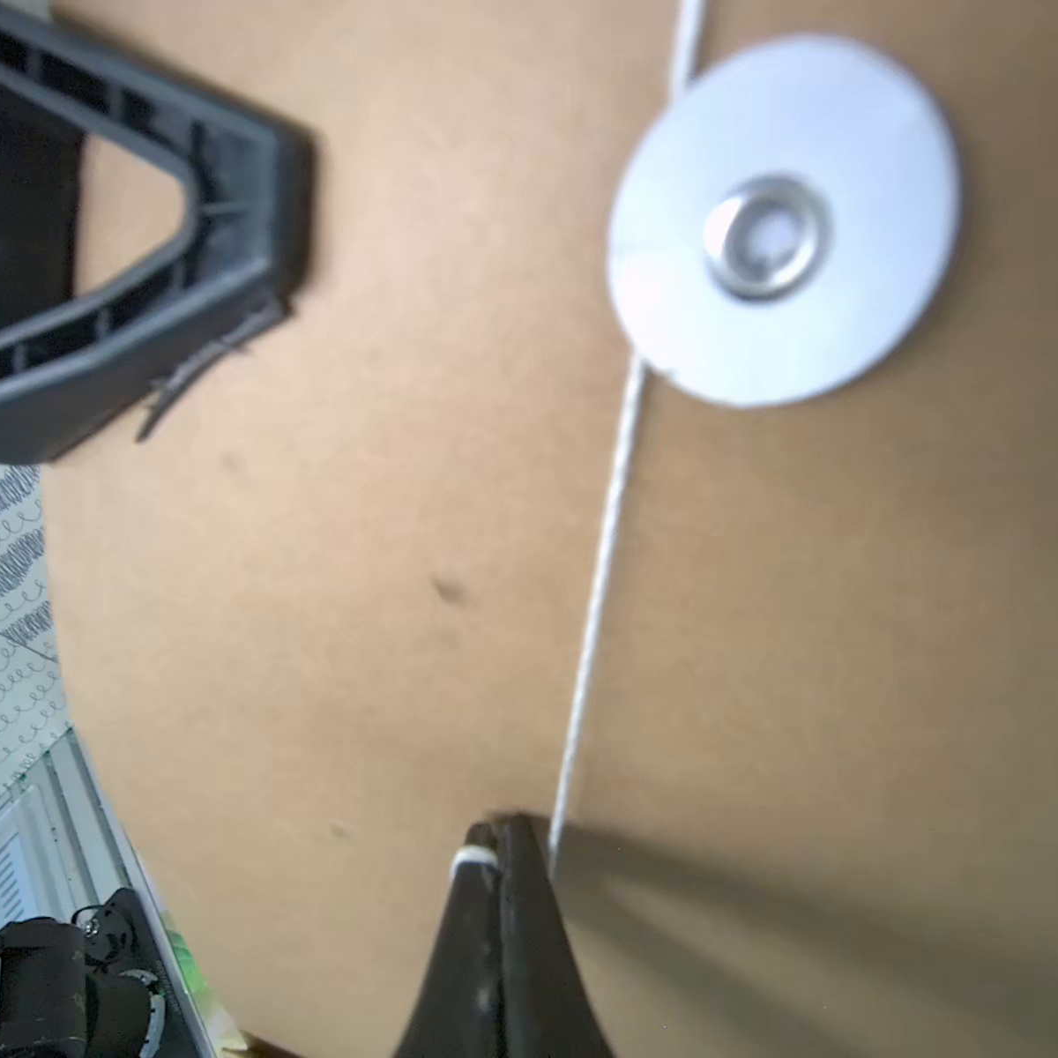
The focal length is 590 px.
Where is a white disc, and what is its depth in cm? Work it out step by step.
Location: (783, 222)
Opposite edges: (641, 143), (927, 301)
Span in pixels = sqrt((927 - 641)^2 + (301 - 143)^2) = 327 px
Physical span ≈ 2.4 cm
Distance from the camera = focal length * physical span / span in pixels = 590 * 2.4 / 327 = 4.3 cm
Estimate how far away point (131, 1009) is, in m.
0.425
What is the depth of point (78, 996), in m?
0.371
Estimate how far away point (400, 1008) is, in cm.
12.6
